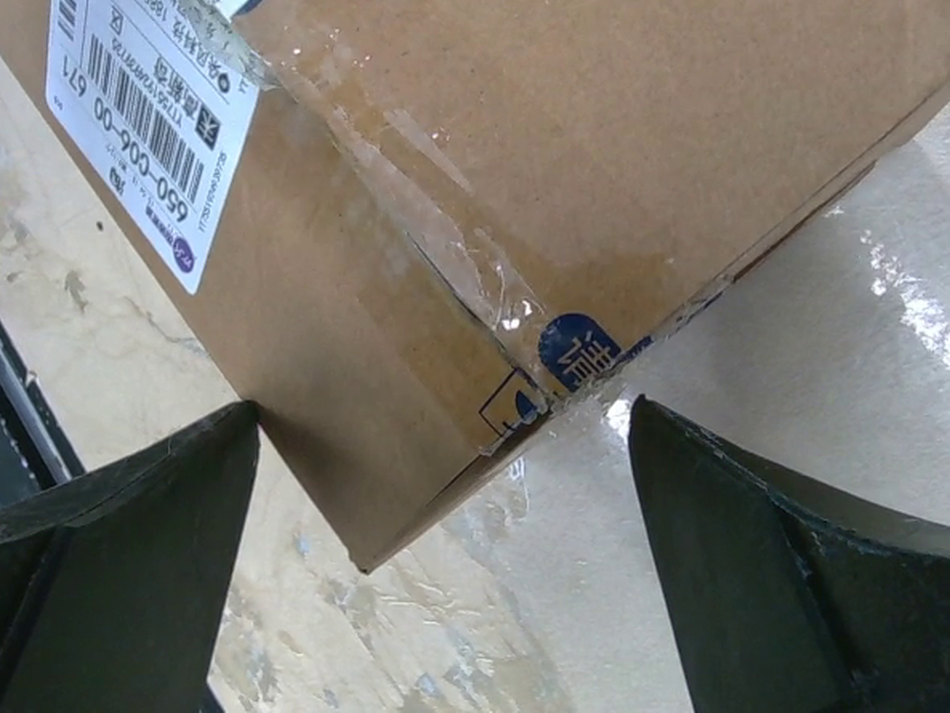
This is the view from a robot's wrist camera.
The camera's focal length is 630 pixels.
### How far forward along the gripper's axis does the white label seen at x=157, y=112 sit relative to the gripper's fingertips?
44 mm.

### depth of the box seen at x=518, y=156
102 mm.

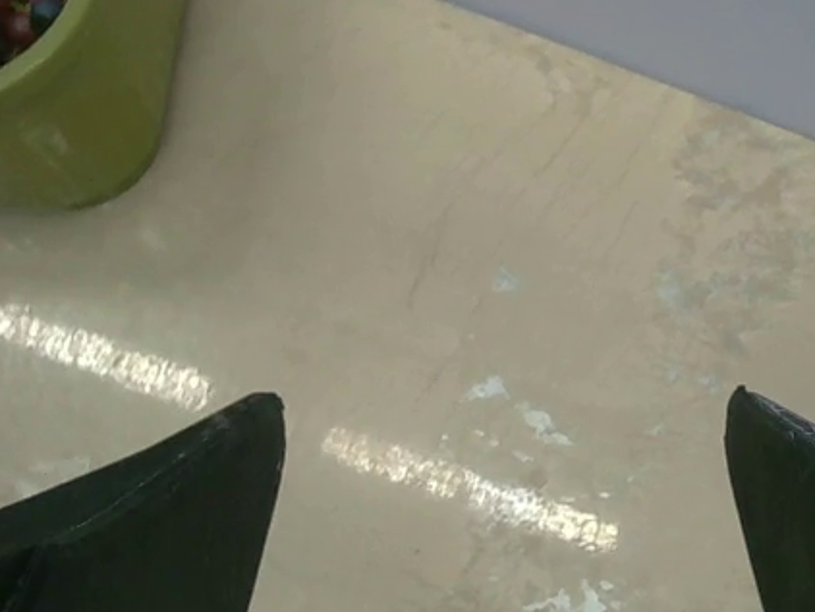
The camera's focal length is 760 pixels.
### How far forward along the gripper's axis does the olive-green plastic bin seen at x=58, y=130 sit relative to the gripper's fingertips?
218 mm.

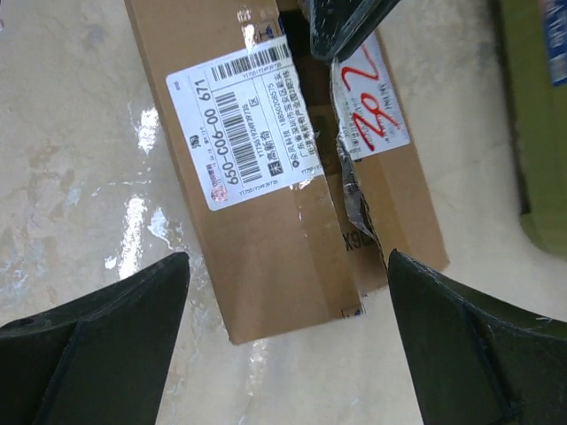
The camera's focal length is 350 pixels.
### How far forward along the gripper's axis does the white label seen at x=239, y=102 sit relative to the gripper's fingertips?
80 mm.

